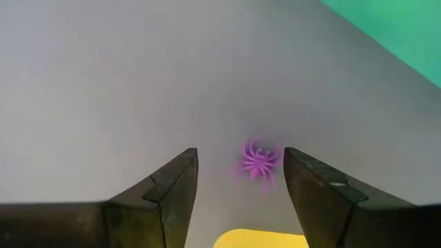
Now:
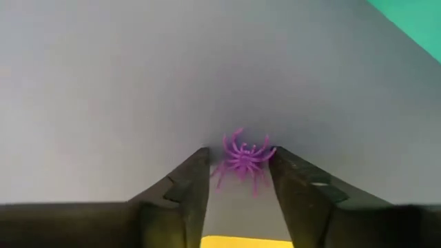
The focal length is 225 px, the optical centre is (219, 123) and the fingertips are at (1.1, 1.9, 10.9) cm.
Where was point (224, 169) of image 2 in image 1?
[240, 170]
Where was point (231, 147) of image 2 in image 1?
[249, 152]
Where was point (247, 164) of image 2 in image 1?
[260, 166]
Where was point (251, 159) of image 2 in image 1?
[264, 163]
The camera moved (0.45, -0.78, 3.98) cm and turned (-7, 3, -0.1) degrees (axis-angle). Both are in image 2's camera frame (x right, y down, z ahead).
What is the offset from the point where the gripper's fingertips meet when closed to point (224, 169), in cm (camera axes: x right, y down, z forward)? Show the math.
Match in image 1: (240, 170)
Lens distortion: small
Corrected for the turn = (240, 170) rotated by (7, -3, 0.1) degrees = (228, 142)
Disparity in y = 142 - 169 = -27 px
Pixels from centre = 142 - 123 = 19 px
Depth = (focal length * move down - pixels from centre * move ahead) / disparity = (225 * (-0.78) - 19 * 3.98) / (-27) = (-175.5 - 75.62) / (-27) = -251.12 / (-27) = 9.3 cm
Right of the camera = (x - centre x) * depth / focal length = (224 - 219) * 9.3 / 225 = 0.2 cm
Down from the camera = (y - centre y) * depth / focal length = (169 - 123) * 9.3 / 225 = 1.9 cm
From the fingertips = (right, down, depth) - fingertips = (0.2, 1.9, 9.3) - (1.1, 1.9, 10.9) = (-0.9, 0.0, -1.6) cm
If I closed now, would that point be between the fingertips? yes
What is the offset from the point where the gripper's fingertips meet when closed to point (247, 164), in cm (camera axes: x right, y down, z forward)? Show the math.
Match in image 1: (260, 166)
Lens distortion: small
Corrected for the turn = (260, 166) rotated by (7, -3, 0.1) degrees = (247, 138)
Disparity in y = 138 - 164 = -26 px
Pixels from centre = 138 - 123 = 15 px
Depth = (focal length * move down - pixels from centre * move ahead) / disparity = (225 * (-0.78) - 15 * 3.98) / (-26) = (-175.5 - 59.7) / (-26) = -235.2 / (-26) = 9.0 cm
Right of the camera = (x - centre x) * depth / focal length = (247 - 219) * 9.0 / 225 = 1.1 cm
Down from the camera = (y - centre y) * depth / focal length = (164 - 123) * 9.0 / 225 = 1.6 cm
From the fingertips = (right, down, depth) - fingertips = (1.1, 1.6, 9.0) - (1.1, 1.9, 10.9) = (0.0, -0.3, -1.9) cm
If I closed now, would that point be between the fingertips? yes
